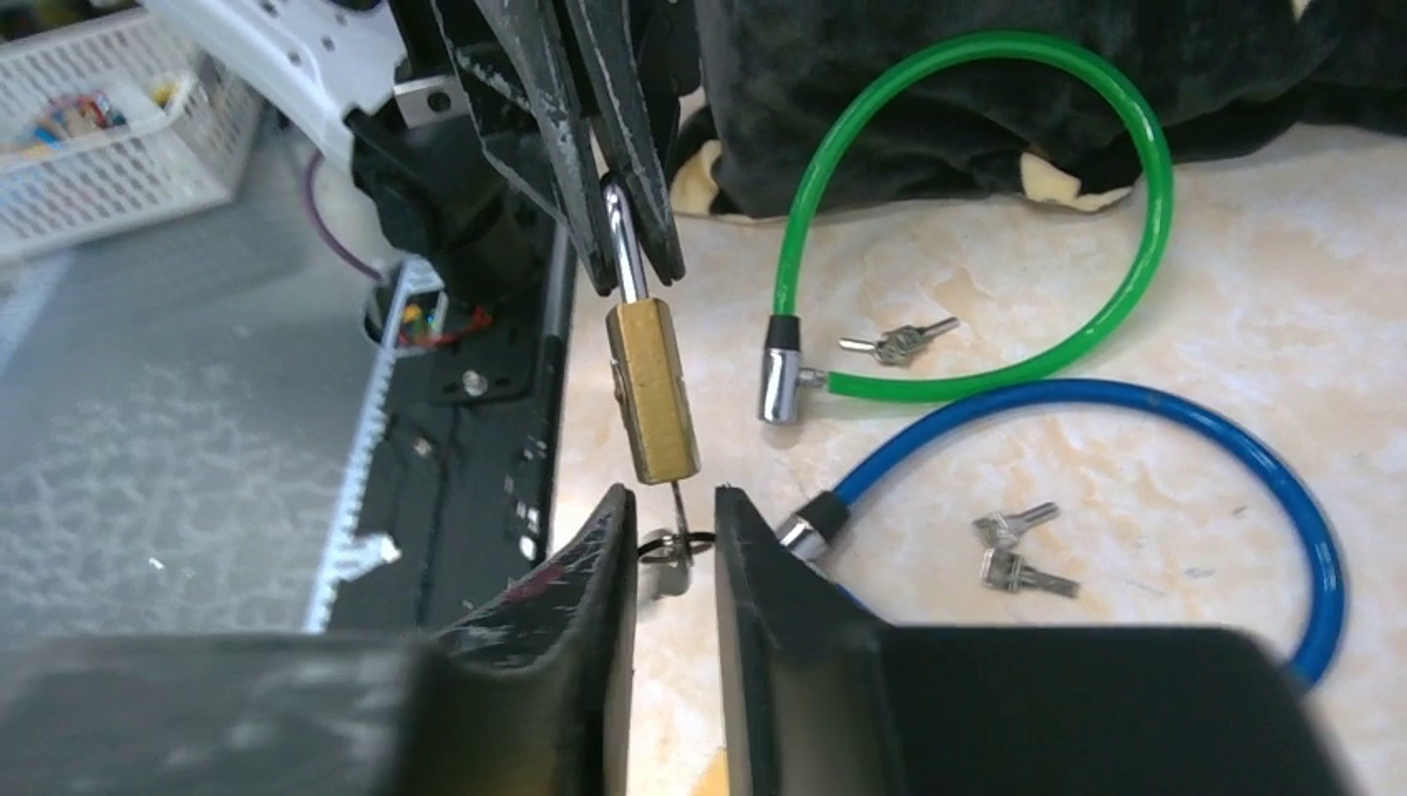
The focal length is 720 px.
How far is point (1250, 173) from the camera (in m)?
0.427
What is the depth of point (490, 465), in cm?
42.2
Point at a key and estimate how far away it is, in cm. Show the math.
Location: (1009, 576)
Endpoints: (982, 566), (1079, 586)
Apparent size = √((1079 - 982)² + (586 - 566)²) = 99 px
Physical size ≈ 4.3 cm
Distance = focal length · physical size / apparent size = 720 · 4.3 / 99 = 31.3 cm
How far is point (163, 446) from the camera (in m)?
0.480
